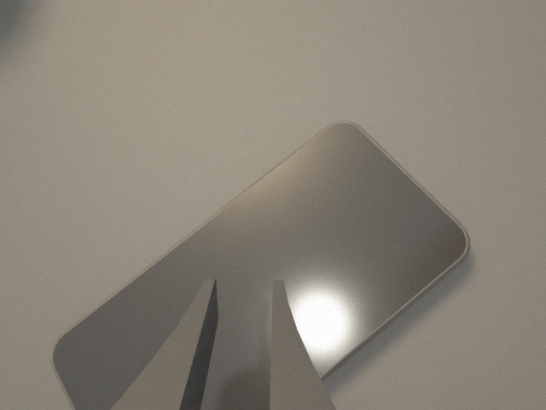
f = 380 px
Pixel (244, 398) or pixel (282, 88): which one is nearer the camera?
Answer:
Looks like pixel (244, 398).
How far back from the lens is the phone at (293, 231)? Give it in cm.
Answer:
Maybe 13.9 cm.
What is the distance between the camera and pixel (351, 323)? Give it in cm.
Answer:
Maybe 12.6 cm.
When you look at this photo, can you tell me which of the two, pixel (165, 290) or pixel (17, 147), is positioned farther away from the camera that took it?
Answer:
Looks like pixel (17, 147).
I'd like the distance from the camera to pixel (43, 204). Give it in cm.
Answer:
Pixel (43, 204) sits about 16.7 cm away.
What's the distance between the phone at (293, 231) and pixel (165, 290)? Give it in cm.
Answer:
It comes to 5.2 cm.
